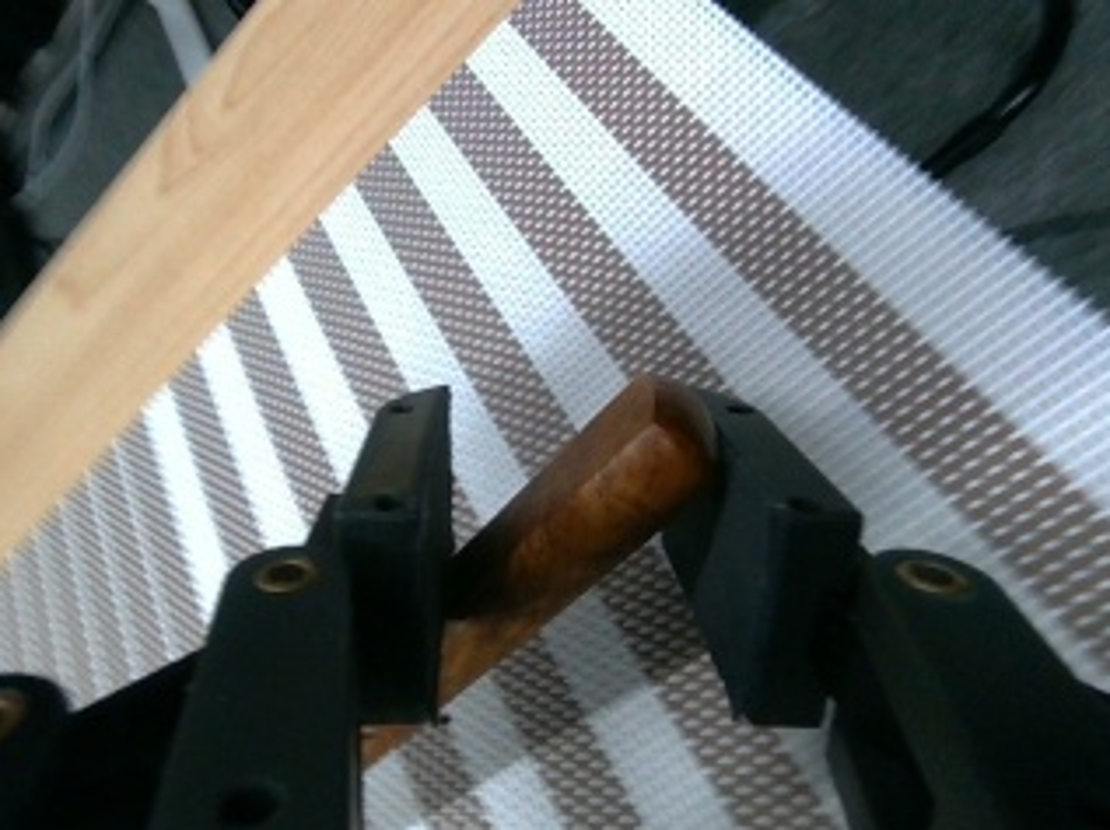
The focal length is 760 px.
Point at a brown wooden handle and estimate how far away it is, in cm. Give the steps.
Pixel: (632, 464)
Endpoints: (520, 498), (597, 579)
Span in pixels = sqrt((597 - 520)^2 + (579 - 498)^2) = 112 px
Physical span: about 1.3 cm
Distance = focal length * physical span / span in pixels = 760 * 1.3 / 112 = 8.8 cm
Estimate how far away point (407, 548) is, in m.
0.071
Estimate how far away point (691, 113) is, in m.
0.124
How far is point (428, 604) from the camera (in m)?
0.076
